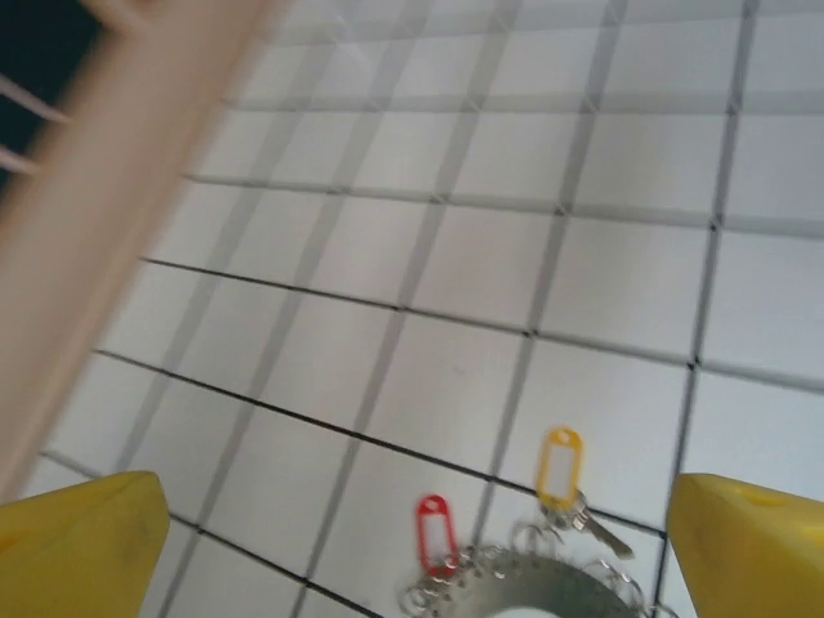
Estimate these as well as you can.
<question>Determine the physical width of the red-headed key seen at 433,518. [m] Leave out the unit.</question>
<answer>0.022</answer>
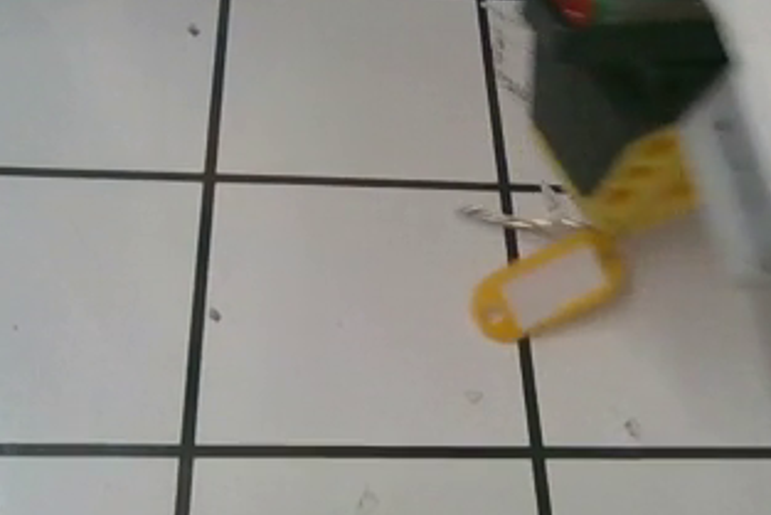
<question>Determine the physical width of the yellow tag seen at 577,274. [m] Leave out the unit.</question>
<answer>0.023</answer>
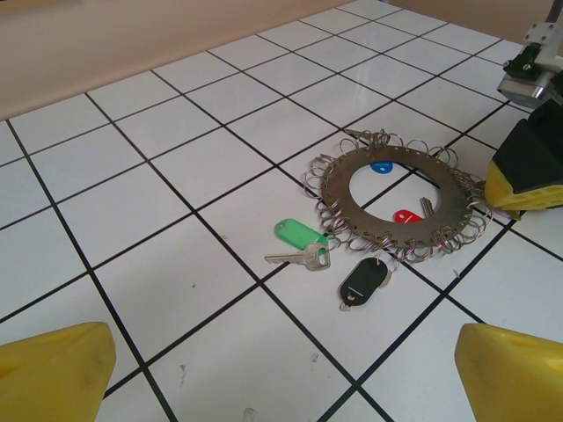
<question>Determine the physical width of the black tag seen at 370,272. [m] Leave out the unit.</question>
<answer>0.022</answer>
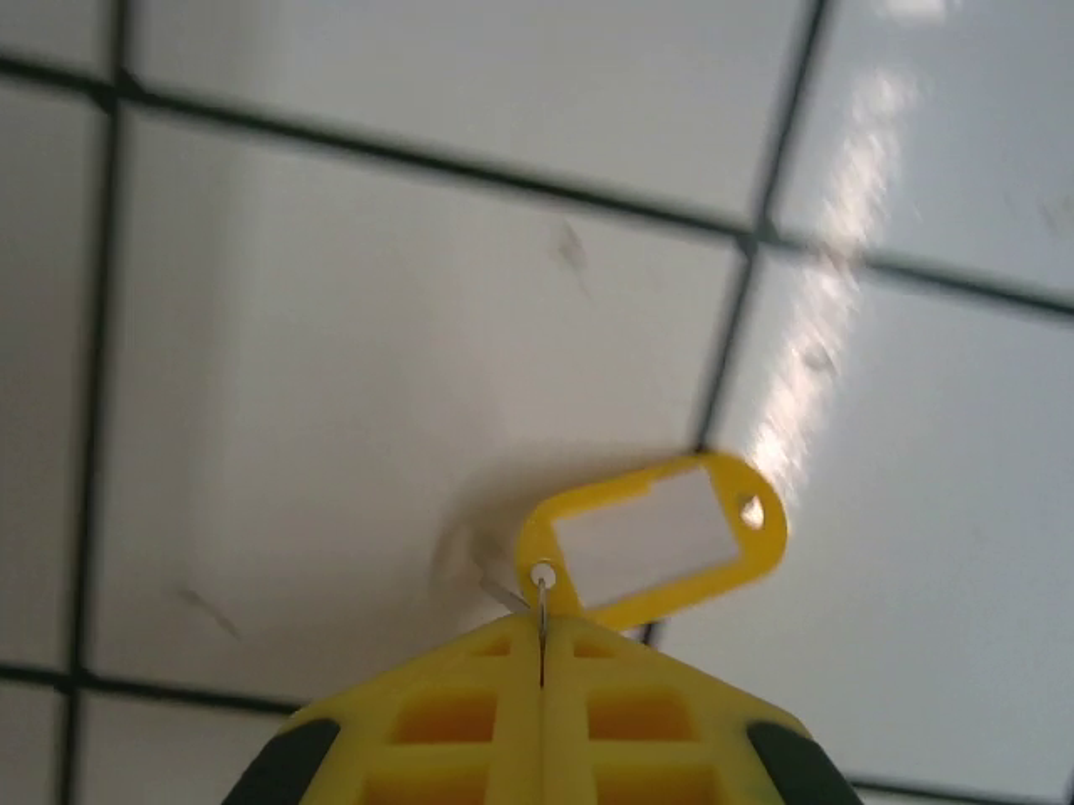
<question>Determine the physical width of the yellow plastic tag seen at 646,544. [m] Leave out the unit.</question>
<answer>0.024</answer>
